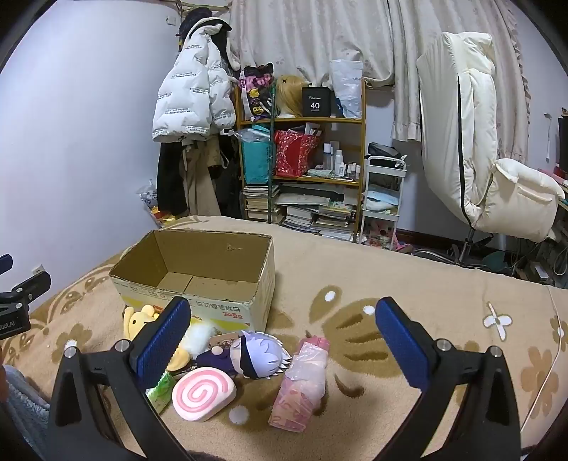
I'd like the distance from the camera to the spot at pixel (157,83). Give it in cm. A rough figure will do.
103 cm

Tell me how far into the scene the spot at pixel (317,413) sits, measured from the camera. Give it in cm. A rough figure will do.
20 cm

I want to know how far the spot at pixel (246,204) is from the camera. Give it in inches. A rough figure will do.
51 in

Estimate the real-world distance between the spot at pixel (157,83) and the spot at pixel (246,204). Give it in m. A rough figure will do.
1.08 m

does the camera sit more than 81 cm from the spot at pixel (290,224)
Yep

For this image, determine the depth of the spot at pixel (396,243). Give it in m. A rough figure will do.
1.20 m

